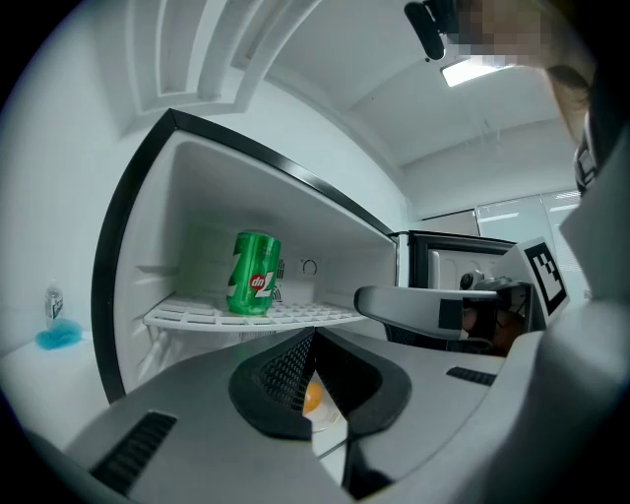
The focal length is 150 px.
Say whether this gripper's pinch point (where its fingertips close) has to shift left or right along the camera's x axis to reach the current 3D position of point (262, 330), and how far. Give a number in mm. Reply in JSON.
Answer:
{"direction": "left", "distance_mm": 65}

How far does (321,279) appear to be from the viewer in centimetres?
42.1

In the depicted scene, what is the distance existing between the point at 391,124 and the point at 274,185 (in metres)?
2.548

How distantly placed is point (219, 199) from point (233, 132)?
0.088 m

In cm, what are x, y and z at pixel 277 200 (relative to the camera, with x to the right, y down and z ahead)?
(-4.6, -6.6, 17.3)

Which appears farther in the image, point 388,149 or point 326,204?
point 388,149

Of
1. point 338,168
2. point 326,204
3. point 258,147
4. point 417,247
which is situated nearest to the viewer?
point 258,147

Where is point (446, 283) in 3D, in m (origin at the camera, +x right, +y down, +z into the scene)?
(0.261, 0.058, 0.236)

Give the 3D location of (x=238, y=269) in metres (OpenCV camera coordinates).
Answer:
(-0.095, 0.019, 0.173)

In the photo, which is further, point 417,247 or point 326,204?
point 417,247

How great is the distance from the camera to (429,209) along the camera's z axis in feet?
6.300

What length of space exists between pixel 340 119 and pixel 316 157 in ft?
3.477

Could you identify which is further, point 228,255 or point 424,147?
point 424,147

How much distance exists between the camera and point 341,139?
110.2 cm

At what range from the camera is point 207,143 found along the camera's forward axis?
3.64 inches

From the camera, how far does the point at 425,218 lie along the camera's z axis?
1.975m

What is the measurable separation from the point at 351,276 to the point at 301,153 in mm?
845

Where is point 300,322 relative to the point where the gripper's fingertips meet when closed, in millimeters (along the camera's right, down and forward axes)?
(-27, 37, 74)

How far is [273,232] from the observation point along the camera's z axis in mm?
283

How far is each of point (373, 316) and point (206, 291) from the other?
0.295m

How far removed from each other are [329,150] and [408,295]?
1203 millimetres

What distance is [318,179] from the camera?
0.543ft

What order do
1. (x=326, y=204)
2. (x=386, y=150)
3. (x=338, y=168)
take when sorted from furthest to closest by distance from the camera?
(x=386, y=150) → (x=338, y=168) → (x=326, y=204)

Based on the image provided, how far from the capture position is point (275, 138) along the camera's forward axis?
716 mm

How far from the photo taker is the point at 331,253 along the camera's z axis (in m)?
0.393

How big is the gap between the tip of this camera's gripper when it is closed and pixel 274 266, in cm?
11.4

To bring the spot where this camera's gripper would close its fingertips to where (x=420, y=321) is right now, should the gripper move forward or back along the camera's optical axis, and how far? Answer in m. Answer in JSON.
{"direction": "back", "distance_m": 0.030}
